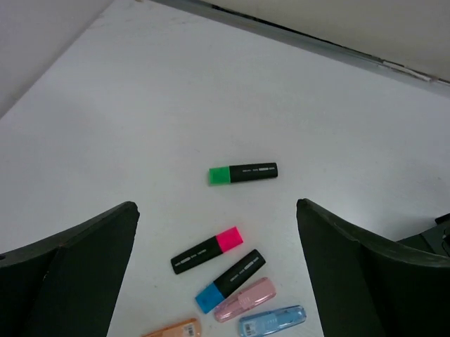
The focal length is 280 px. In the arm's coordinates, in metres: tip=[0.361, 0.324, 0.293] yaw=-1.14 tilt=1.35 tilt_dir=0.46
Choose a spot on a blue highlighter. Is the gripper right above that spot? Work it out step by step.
Blue highlighter: at (230, 281)
Going straight down, the gripper lands at: (247, 268)
Offset right in the picture ≈ -0.022 m
Offset up in the picture ≈ -0.015 m
Picture right, in the arm's axes = (cos(yaw), sin(yaw)) = (cos(-1.14), sin(-1.14)) = (0.418, -0.909)
Picture up, in the arm's axes = (-sin(yaw), cos(yaw)) = (0.909, 0.418)
Move = offset right × picture right + offset up × picture up = -0.022 × (0.418, -0.909) + (-0.015) × (0.909, 0.418) = (-0.023, 0.014) m
Target = tip + move = (0.361, 0.324) + (-0.023, 0.014) = (0.338, 0.338) m
Length of the move = √((-0.023)² + 0.014²) = 0.027 m
Lined up (within 0.02 m)? 0.027 ≥ 0.02, so no
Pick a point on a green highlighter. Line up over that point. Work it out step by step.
Green highlighter: at (242, 173)
Going straight down, the gripper lands at: (247, 268)
Offset right in the picture ≈ 0.000 m
Offset up in the picture ≈ 0.134 m
Picture right, in the arm's axes = (cos(yaw), sin(yaw)) = (cos(-1.14), sin(-1.14)) = (0.418, -0.909)
Picture up, in the arm's axes = (-sin(yaw), cos(yaw)) = (0.909, 0.418)
Move = offset right × picture right + offset up × picture up = 0.000 × (0.418, -0.909) + 0.134 × (0.909, 0.418) = (0.122, 0.056) m
Target = tip + move = (0.361, 0.324) + (0.122, 0.056) = (0.483, 0.380) m
Length of the move = √(0.122² + 0.056²) = 0.134 m
Already lined up (within 0.02 m)? 0.134 ≥ 0.02, so no
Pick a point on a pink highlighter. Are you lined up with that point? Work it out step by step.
Pink highlighter: at (207, 253)
Going straight down, the gripper lands at: (247, 268)
Offset right in the picture ≈ -0.053 m
Offset up in the picture ≈ 0.021 m
Picture right, in the arm's axes = (cos(yaw), sin(yaw)) = (cos(-1.14), sin(-1.14)) = (0.418, -0.909)
Picture up, in the arm's axes = (-sin(yaw), cos(yaw)) = (0.909, 0.418)
Move = offset right × picture right + offset up × picture up = -0.053 × (0.418, -0.909) + 0.021 × (0.909, 0.418) = (-0.003, 0.057) m
Target = tip + move = (0.361, 0.324) + (-0.003, 0.057) = (0.358, 0.381) m
Length of the move = √((-0.003)² + 0.057²) = 0.057 m
Lined up (within 0.02 m)? 0.057 ≥ 0.02, so no
